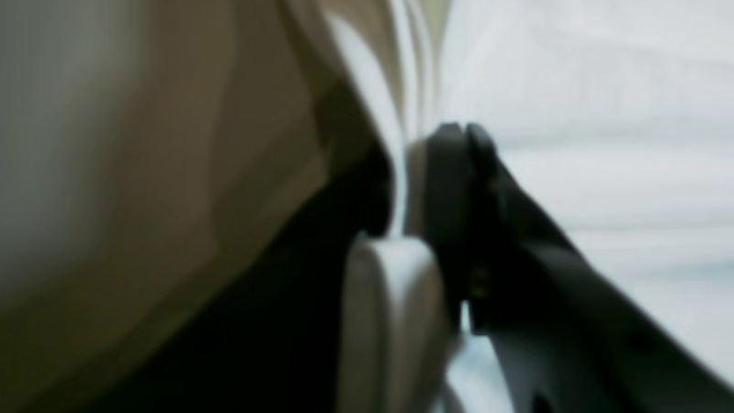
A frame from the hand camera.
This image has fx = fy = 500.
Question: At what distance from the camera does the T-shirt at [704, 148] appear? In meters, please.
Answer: 0.158

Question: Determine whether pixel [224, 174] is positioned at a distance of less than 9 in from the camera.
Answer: yes

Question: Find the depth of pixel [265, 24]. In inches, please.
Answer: 5.2

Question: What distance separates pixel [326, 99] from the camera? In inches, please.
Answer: 5.1

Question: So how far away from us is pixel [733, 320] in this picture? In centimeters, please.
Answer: 15.6

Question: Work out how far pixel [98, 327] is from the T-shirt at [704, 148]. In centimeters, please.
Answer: 18.3

